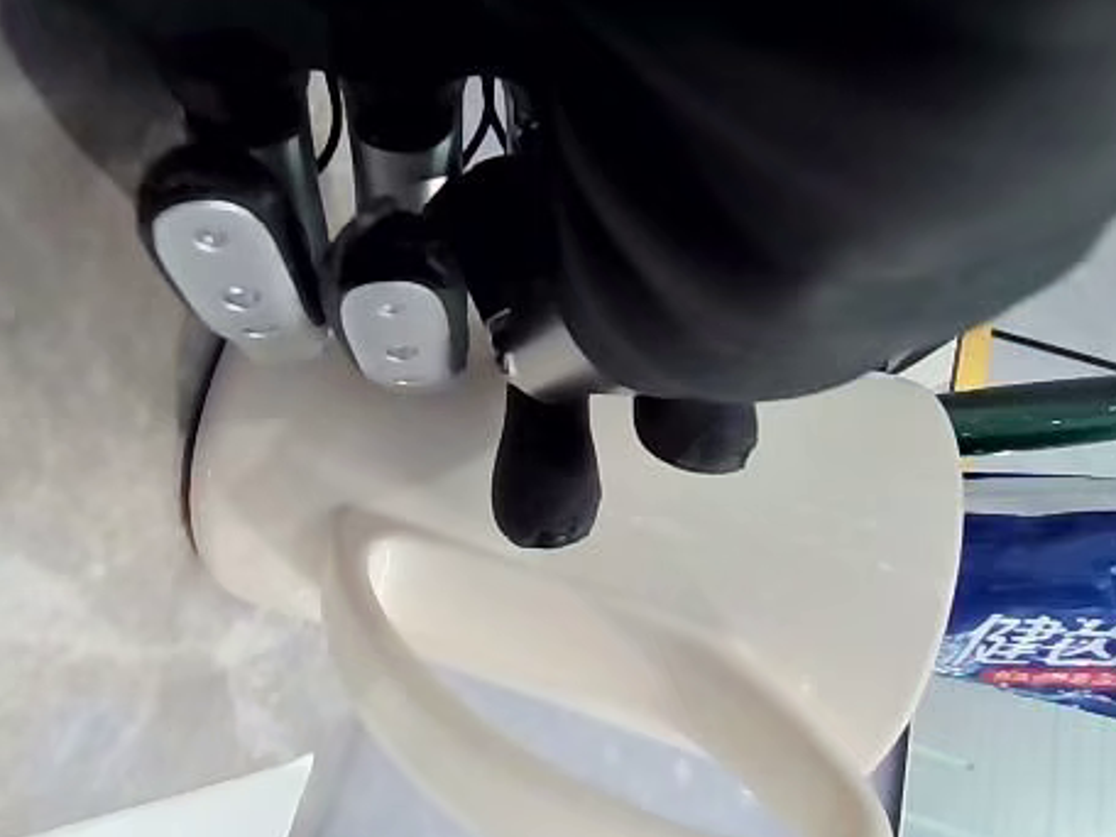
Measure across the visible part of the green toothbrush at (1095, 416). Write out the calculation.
Physical span ≈ 1.7 cm
Endpoints: (1092, 377), (1098, 441)
Apparent span = √((1098 - 1092)² + (441 - 377)²) = 64 px
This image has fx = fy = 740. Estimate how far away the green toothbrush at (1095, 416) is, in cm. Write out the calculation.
Distance = focal length · physical span / apparent span = 740 · 1.7 / 64 = 19.7 cm
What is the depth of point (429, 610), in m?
0.153
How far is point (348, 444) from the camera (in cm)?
15.6
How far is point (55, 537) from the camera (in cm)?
14.6
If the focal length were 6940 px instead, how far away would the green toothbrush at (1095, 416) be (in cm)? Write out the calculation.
Distance = focal length · physical span / apparent span = 6940 · 1.7 / 64 = 184.3 cm
